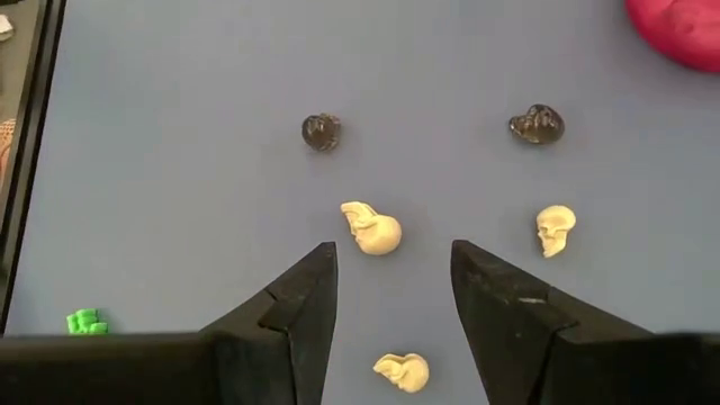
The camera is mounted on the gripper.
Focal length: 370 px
[request] Teleop here, how wide is the cream skull so I can set the jaws?
[reply] around 0.019 meters
[request] What's the span of the cream skull along its longest direction?
[reply] around 0.029 meters
